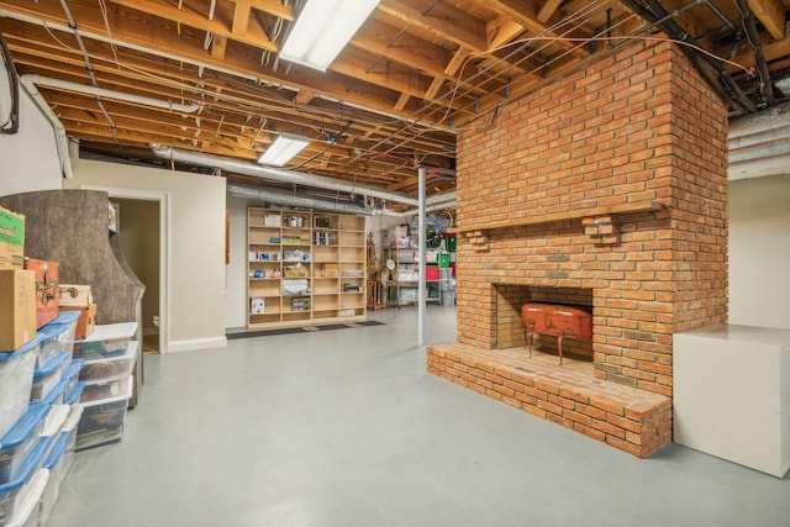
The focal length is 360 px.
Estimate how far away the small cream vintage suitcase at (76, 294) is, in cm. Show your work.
Endpoints: (59, 296), (92, 296)
Real size ≈ 22.8 cm
Size in pixels = 92 - 59 = 33 px
Distance from the camera = focal length · real size / size in pixels = 360 · 22.8 / 33 = 248.7 cm
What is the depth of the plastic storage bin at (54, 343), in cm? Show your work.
Endpoints: (69, 325), (37, 369)
Real size ≈ 25.3 cm
Size in pixels = √((69 - 37)² + (369 - 325)²) = 54 px
Distance from the camera = focal length · real size / size in pixels = 360 · 25.3 / 54 = 168.7 cm
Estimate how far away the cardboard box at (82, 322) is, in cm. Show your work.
Endpoints: (59, 312), (96, 312)
Real size ≈ 25.2 cm
Size in pixels = 96 - 59 = 37 px
Distance from the camera = focal length · real size / size in pixels = 360 · 25.2 / 37 = 245.2 cm
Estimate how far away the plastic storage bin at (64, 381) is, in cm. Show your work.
Endpoints: (83, 360), (50, 403)
Real size ≈ 29.3 cm
Size in pixels = √((83 - 50)² + (403 - 360)²) = 54 px
Distance from the camera = focal length · real size / size in pixels = 360 · 29.3 / 54 = 195.3 cm
